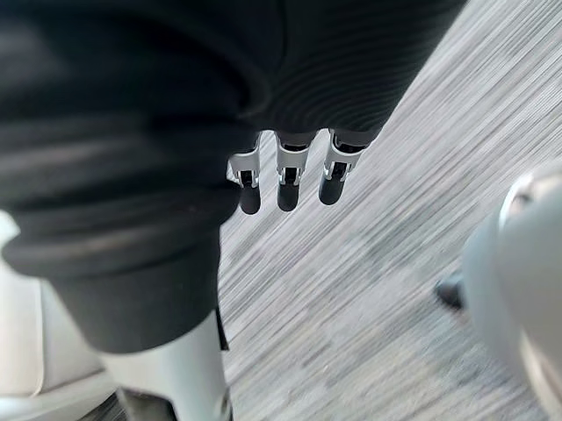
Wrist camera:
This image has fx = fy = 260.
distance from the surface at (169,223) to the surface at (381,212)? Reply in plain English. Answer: The surface at (381,212) lies at a distance from the surface at (169,223) of about 0.562 metres.
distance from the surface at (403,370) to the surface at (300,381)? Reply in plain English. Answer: The surface at (300,381) lies at a distance from the surface at (403,370) of about 0.228 metres.
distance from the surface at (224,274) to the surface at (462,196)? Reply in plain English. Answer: The surface at (462,196) lies at a distance from the surface at (224,274) of about 0.592 metres.
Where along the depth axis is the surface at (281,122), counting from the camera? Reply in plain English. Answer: Relative to the camera, the surface at (281,122) sits at a depth of 0.071 metres.
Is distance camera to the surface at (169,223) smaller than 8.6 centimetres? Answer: yes
